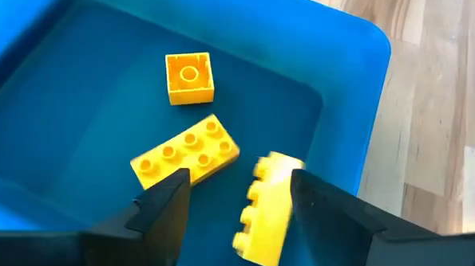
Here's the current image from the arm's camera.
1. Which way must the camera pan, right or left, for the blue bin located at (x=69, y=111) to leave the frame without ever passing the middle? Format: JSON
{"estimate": "right"}
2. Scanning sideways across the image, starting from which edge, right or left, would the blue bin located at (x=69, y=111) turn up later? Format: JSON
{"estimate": "right"}
